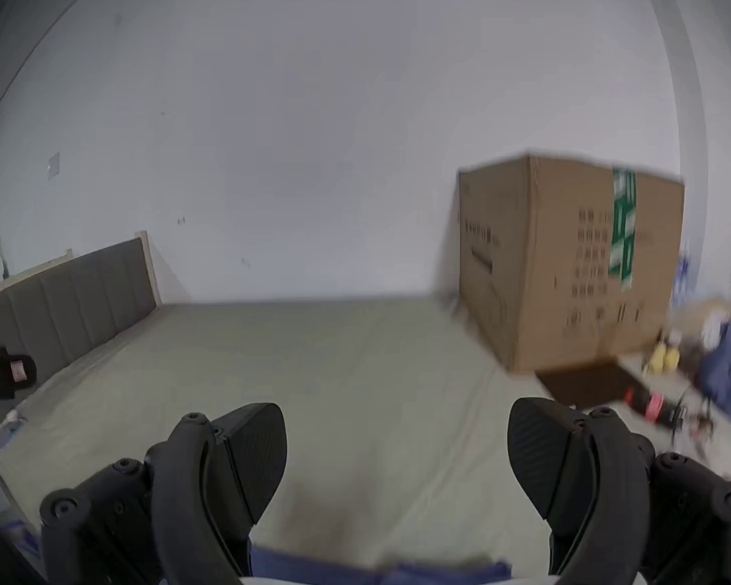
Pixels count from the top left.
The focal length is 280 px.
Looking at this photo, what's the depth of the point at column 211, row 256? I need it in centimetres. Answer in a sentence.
Along the camera's viewing axis, the point at column 211, row 256 is 120.6 centimetres out.
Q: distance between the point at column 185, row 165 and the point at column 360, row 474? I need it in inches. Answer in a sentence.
The segment joining the point at column 185, row 165 and the point at column 360, row 474 has a length of 54.0 inches.
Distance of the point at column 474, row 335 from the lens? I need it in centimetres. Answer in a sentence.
Relative to the camera, the point at column 474, row 335 sits at a depth of 81.1 centimetres.
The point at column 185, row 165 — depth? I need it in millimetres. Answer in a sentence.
Along the camera's viewing axis, the point at column 185, row 165 is 1072 millimetres out.
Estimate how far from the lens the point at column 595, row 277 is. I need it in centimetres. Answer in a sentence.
The range from the camera to the point at column 595, row 277 is 49.9 centimetres.
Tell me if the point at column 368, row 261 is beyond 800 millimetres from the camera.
yep
